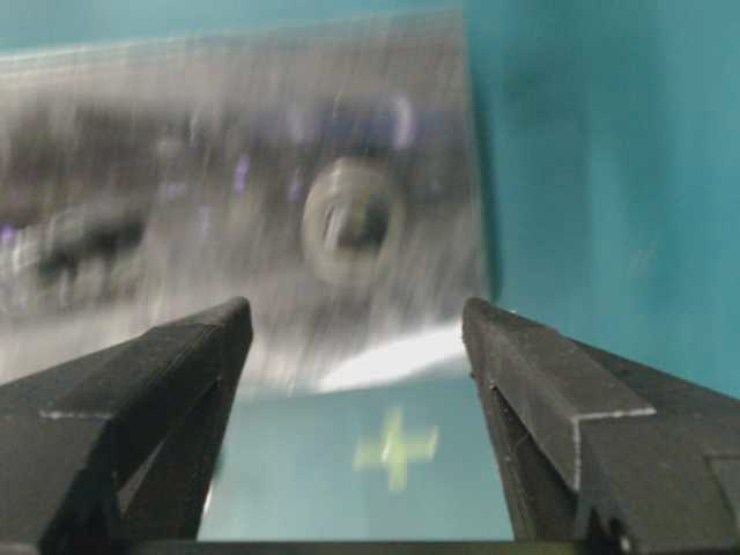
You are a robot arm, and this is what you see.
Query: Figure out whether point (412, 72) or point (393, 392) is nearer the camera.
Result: Point (412, 72) is closer to the camera.
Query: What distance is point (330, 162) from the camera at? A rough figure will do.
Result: It's roughly 0.20 m from the lens.
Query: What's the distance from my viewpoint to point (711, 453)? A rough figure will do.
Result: Estimated at 0.08 m.
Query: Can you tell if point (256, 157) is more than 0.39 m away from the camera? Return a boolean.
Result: false
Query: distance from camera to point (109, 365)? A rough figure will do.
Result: Point (109, 365) sits about 0.10 m away.
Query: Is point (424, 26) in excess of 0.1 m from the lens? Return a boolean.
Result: true
